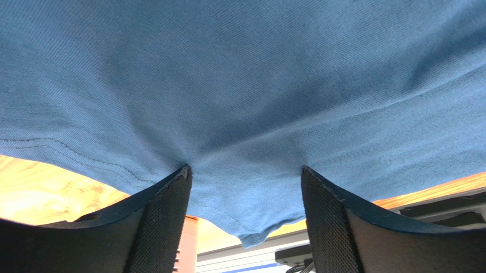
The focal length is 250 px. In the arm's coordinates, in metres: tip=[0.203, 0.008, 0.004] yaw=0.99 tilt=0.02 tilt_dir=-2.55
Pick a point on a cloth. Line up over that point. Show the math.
Cloth: pixel (256, 74)
Where the gripper would land: (245, 170)
Offset right in the image ≈ 0.004 m
Offset up in the image ≈ 0.068 m
Image right, in the arm's axes = (cos(yaw), sin(yaw)) = (cos(0.99), sin(0.99)) = (0.549, 0.836)
Image up, in the arm's axes = (-sin(yaw), cos(yaw)) = (-0.836, 0.549)
Move = offset right · image right + offset up · image up = 0.004 · (0.549, 0.836) + 0.068 · (-0.836, 0.549) = (-0.055, 0.041) m
New position = tip + move = (0.203, 0.008) + (-0.055, 0.041) = (0.148, 0.049) m
Length of the move = √((-0.055)² + 0.041²) = 0.069 m
Lined up already (within 0.02 m)? 0.069 ≥ 0.02, so no
